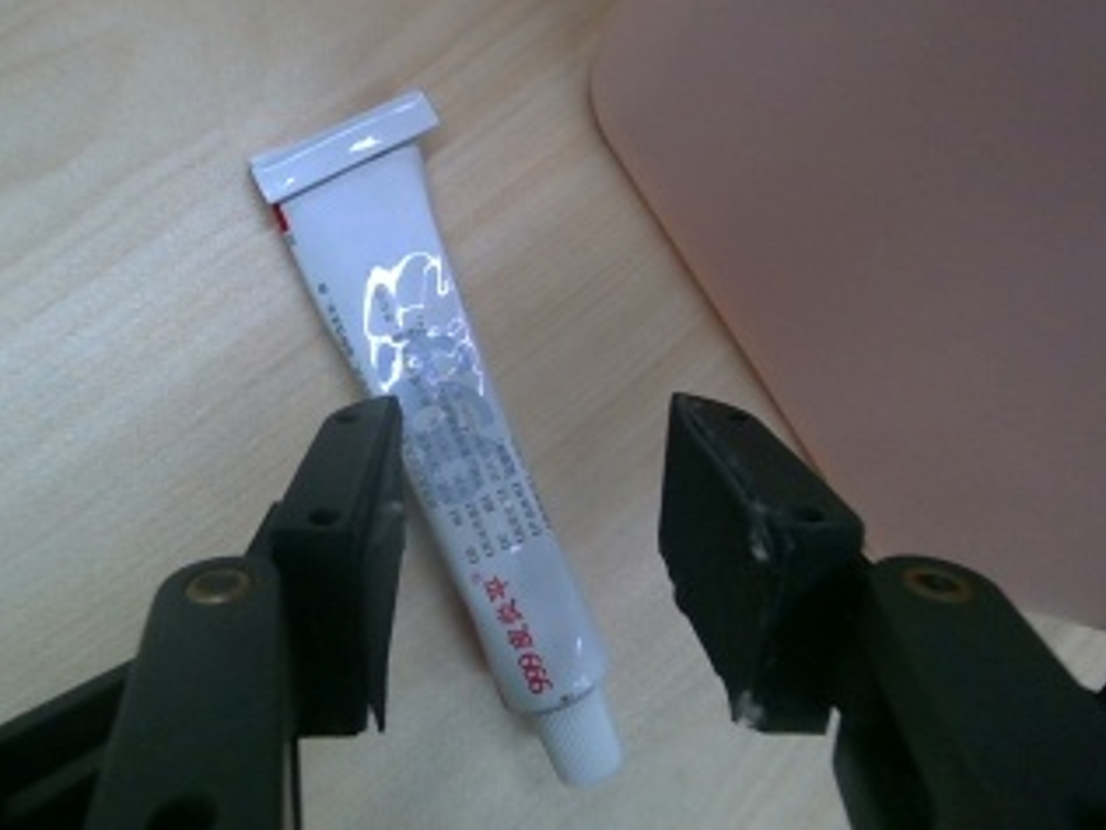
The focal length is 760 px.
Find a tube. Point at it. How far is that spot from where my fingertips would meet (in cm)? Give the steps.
Where the fingertips would meet: at (527, 460), depth ~ 11.4 cm
Tube: at (456, 411), depth ~ 13.5 cm
Forward = object depth - fingertip depth = 13.5 - 11.4 = 2.1 cm
Right of the fingertips ~ -1.1 cm
Down from the fingertips ~ -0.7 cm
Distance = sqrt(forward**2 + right**2 + down**2) = sqrt(2.1**2 + (-1.1)**2 + (-0.7)**2) = 2.5 cm
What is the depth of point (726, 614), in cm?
8.3
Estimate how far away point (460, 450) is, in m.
0.135
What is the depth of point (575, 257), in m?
0.158
